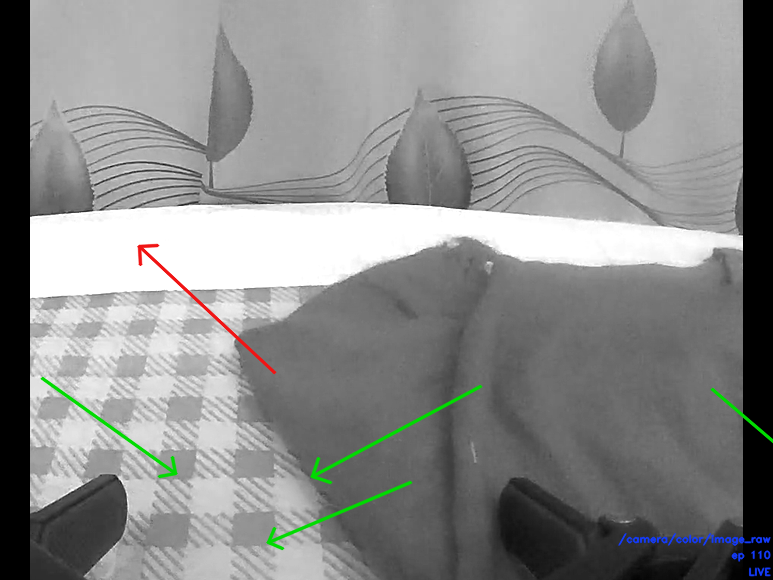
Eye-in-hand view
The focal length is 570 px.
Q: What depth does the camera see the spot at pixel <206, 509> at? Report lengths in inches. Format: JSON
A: {"value_in": 6.1}
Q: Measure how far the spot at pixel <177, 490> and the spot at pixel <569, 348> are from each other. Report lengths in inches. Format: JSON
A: {"value_in": 6.1}
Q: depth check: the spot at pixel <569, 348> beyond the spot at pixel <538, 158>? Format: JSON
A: {"value": false}
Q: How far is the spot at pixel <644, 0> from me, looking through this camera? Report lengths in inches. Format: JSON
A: {"value_in": 12.2}
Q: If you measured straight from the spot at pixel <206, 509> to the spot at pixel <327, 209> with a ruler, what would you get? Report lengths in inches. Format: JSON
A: {"value_in": 8.6}
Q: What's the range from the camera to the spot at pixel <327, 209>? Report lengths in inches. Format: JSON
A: {"value_in": 13.3}
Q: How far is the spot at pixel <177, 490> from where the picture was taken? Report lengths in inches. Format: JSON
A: {"value_in": 6.2}
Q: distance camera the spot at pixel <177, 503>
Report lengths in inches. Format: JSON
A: {"value_in": 6.1}
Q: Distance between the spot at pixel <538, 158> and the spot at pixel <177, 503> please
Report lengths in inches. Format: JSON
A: {"value_in": 12.1}
